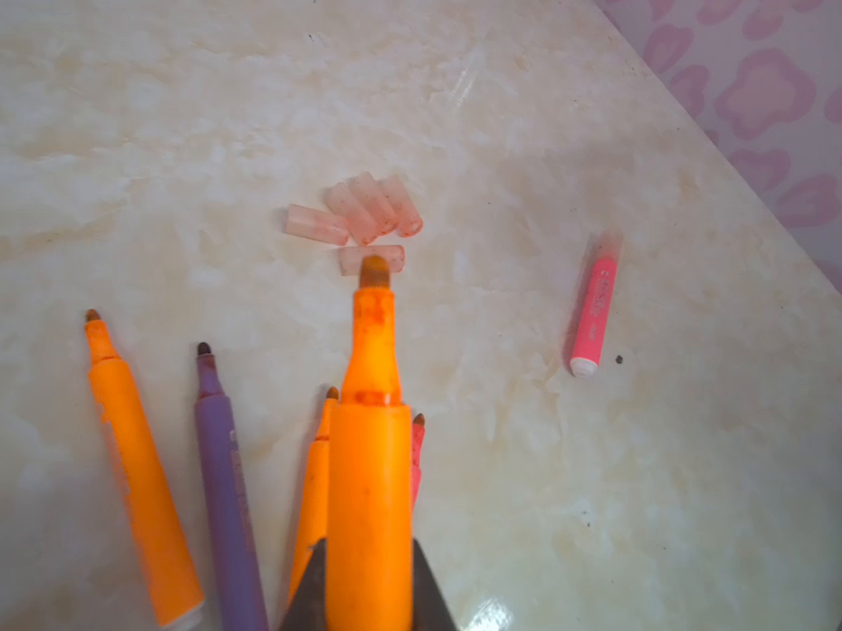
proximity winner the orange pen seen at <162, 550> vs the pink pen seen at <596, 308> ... orange pen
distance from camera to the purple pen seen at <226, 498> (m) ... 0.154
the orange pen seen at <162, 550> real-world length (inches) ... 4.8
